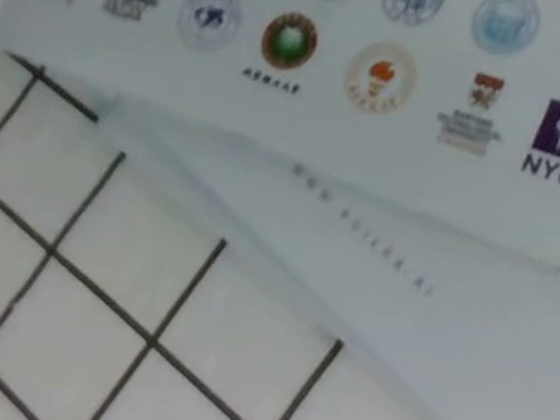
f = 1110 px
* **depth to the spot at pixel <540, 147>:** 27.1 centimetres
* **the spot at pixel <364, 329> range from camera:** 28.3 centimetres
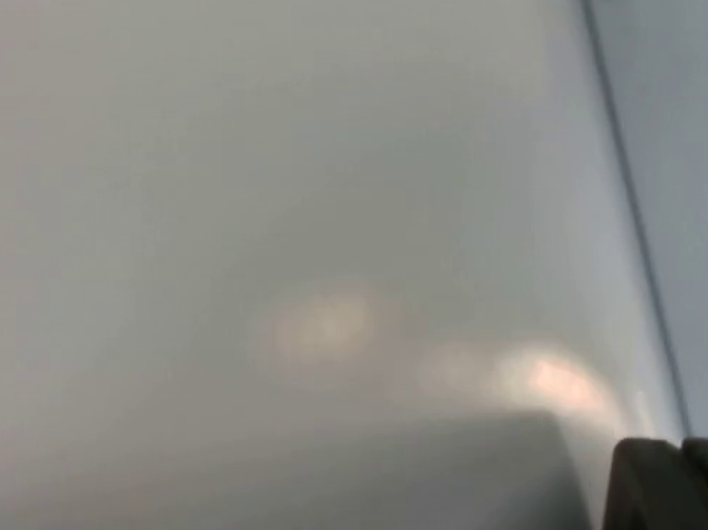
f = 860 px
* **depth to the spot at pixel <179, 470>:** 9.1 centimetres
* **the spot at pixel <112, 189> range from camera:** 9.0 centimetres
